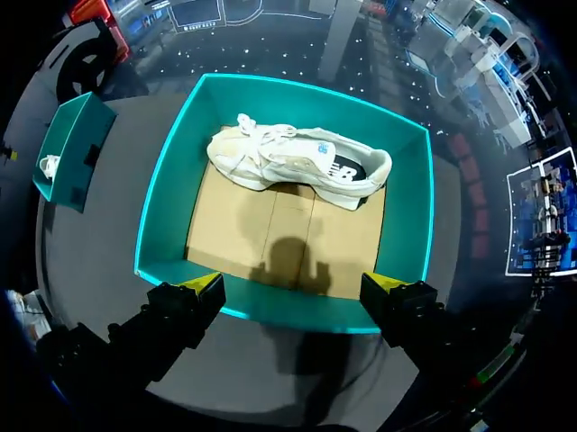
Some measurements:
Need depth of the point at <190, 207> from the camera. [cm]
30.2 cm, roughly.

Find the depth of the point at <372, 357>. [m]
Its depth is about 0.298 m.

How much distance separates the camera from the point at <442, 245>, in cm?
Its depth is about 35.6 cm.

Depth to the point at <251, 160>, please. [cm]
The depth is 26.0 cm.

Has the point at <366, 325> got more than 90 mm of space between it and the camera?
yes

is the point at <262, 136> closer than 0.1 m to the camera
no

